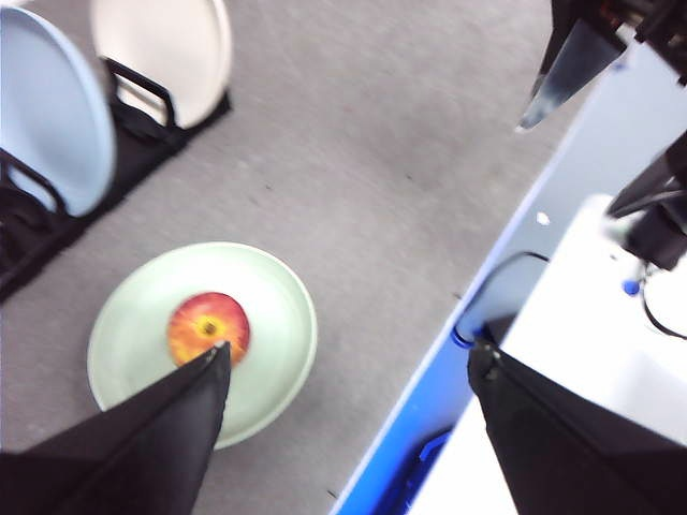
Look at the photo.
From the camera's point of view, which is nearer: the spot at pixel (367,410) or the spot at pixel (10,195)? spot at pixel (367,410)
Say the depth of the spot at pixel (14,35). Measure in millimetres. 467
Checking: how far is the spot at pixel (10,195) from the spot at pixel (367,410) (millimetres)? 447
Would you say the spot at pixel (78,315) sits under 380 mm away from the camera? no
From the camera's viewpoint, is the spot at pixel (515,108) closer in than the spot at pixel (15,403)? no
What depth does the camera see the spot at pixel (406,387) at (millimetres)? 451
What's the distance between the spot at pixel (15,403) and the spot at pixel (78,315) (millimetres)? 93
